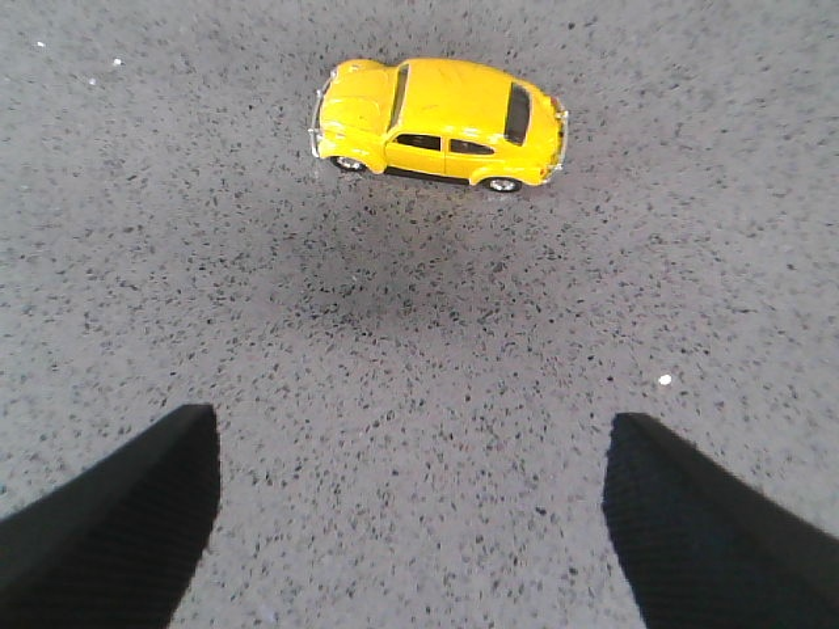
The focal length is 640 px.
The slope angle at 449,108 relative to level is 4 degrees.
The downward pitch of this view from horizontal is 77 degrees.
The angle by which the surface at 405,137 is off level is 74 degrees.
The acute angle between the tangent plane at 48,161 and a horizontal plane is 0 degrees.
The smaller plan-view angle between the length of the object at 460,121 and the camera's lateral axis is 12 degrees.
